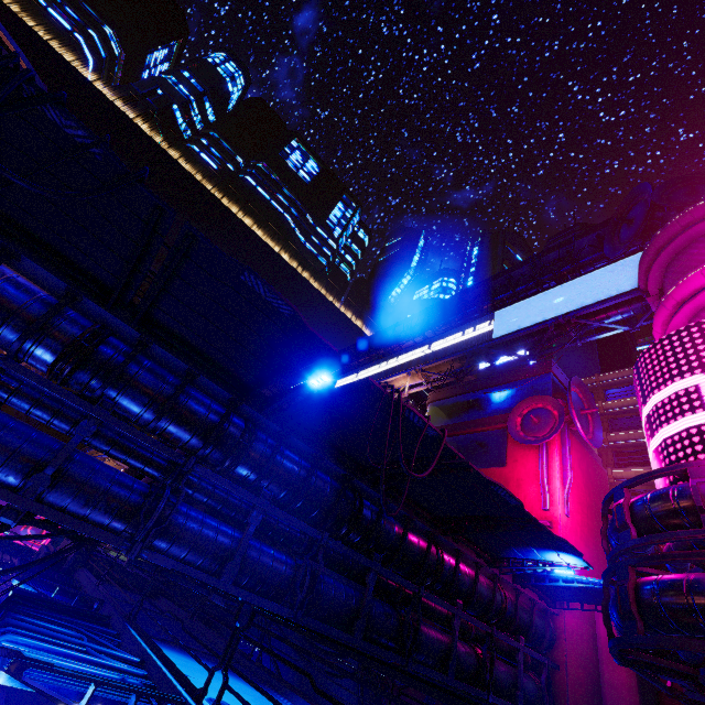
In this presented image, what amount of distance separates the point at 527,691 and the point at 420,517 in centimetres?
1022

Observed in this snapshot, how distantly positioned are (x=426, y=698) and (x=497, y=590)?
525 cm

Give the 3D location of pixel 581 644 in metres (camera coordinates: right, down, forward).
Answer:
(12.28, 15.71, 18.94)

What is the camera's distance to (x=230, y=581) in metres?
9.35

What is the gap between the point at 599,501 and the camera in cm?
2681

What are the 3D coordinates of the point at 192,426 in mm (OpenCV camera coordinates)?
(-4607, 2137, 10133)

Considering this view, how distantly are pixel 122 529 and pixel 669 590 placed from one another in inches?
560

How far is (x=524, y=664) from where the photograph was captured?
1761cm

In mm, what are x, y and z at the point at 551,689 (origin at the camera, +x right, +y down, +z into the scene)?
(9457, 16006, 16766)

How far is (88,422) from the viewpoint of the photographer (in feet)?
27.6

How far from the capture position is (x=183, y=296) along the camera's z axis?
8.69 meters

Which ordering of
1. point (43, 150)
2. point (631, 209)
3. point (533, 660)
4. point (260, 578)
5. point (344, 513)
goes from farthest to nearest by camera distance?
point (631, 209)
point (533, 660)
point (344, 513)
point (260, 578)
point (43, 150)

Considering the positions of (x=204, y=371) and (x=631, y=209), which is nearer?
(x=204, y=371)

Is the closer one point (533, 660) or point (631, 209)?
point (533, 660)

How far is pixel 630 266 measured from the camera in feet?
90.8

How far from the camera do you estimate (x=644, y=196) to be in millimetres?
23375

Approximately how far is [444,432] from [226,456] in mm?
6481

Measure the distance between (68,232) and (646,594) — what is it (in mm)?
17833

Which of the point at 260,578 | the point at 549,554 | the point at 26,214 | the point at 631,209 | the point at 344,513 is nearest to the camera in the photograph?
the point at 26,214

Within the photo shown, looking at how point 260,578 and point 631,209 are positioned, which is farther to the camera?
point 631,209

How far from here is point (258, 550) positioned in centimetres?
1038

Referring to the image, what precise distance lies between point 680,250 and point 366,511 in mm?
21903

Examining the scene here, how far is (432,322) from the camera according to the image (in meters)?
40.2
